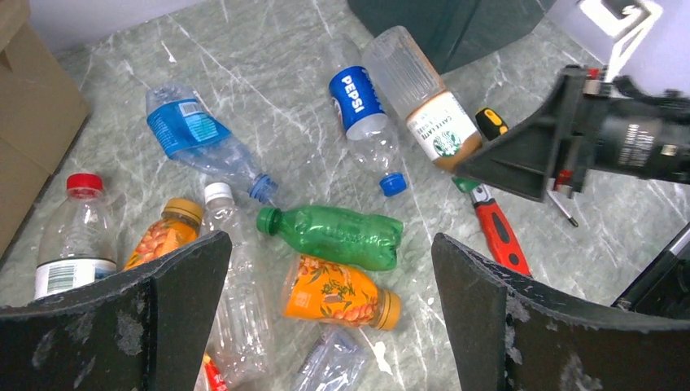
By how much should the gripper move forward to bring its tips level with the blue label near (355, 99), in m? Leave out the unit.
0.293

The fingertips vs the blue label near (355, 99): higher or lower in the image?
lower

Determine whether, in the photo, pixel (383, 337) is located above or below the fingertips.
below

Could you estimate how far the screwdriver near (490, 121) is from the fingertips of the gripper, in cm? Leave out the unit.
41.0

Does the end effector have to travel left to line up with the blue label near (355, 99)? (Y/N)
N

